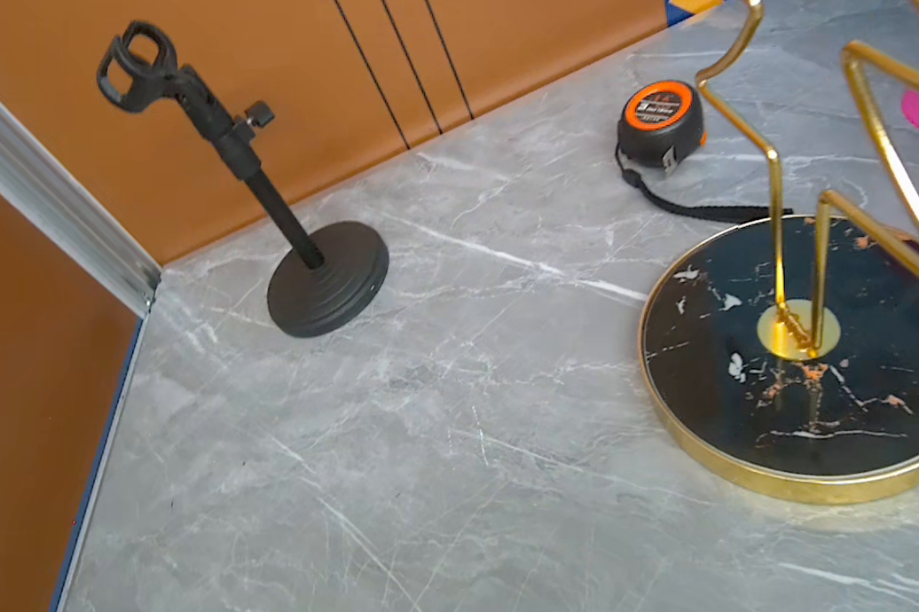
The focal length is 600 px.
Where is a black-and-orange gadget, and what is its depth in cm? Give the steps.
Location: (659, 130)
Edge pixels: (661, 81), (661, 169)
Size in the image = 169 - 81 = 88 px
Real size ~ 6.2 cm
Distance from the camera = focal length * real size / size in the image = 600 * 6.2 / 88 = 42.3 cm
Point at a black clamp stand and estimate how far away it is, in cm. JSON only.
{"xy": [328, 278], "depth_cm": 48.2}
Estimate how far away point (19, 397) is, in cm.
50.8
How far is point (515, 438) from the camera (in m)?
0.351
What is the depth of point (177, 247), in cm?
68.1
